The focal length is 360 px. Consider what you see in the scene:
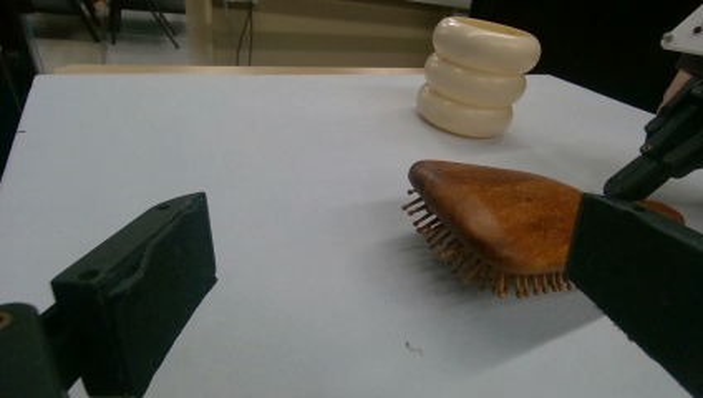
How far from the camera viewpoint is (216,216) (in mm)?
210

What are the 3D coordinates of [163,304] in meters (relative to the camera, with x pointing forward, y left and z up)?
(0.068, 0.036, -0.020)

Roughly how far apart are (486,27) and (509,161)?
0.486ft

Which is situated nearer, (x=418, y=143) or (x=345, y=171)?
(x=345, y=171)

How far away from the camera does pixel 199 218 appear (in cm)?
8.1

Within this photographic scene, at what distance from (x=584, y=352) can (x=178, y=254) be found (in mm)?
189

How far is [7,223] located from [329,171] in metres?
0.185

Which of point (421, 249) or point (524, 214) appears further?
point (421, 249)

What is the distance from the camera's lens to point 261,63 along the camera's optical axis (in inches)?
60.82

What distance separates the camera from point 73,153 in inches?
9.43

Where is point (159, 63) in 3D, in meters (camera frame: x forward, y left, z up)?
(2.457, 1.316, 0.930)

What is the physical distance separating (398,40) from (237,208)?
175.8 centimetres

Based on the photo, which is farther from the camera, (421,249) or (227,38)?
(227,38)

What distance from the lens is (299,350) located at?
14.8cm

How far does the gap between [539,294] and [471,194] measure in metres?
0.065

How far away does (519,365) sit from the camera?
160 millimetres

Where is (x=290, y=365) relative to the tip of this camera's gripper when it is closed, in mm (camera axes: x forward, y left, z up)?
(29, 34, -59)

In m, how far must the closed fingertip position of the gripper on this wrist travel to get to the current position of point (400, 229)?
0.116

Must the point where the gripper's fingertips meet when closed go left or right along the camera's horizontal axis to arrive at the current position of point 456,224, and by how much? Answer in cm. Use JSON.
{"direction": "right", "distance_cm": 4.1}

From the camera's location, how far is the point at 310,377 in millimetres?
140

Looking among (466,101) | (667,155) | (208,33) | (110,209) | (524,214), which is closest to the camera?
(524,214)

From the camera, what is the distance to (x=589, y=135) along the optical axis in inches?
17.56

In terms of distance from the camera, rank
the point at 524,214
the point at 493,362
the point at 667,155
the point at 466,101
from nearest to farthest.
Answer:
the point at 493,362, the point at 524,214, the point at 667,155, the point at 466,101

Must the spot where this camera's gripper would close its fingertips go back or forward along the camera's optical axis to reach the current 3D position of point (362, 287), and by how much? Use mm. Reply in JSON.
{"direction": "forward", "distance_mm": 69}

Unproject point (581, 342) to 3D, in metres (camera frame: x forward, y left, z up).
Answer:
(0.177, -0.114, -0.071)

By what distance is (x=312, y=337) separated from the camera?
15.5 centimetres

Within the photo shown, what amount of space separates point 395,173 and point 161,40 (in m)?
3.265
